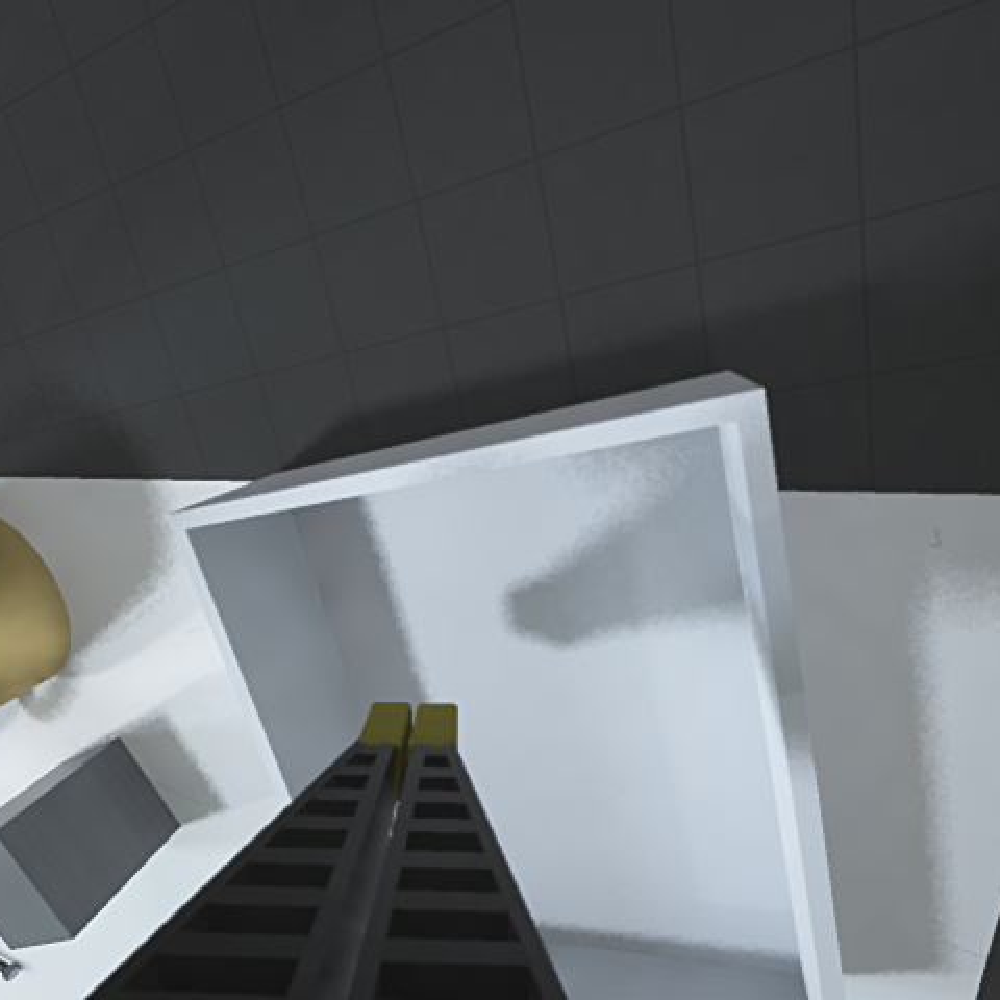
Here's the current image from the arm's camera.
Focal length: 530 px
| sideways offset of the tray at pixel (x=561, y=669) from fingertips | 3.2 cm right |
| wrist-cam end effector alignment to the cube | 11.9 cm left, 7.3 cm down |
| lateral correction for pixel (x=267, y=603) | left |
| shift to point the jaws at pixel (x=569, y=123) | 2.9 cm right, 11.5 cm up |
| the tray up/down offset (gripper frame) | 0.3 cm up |
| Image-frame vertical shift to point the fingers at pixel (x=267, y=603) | up |
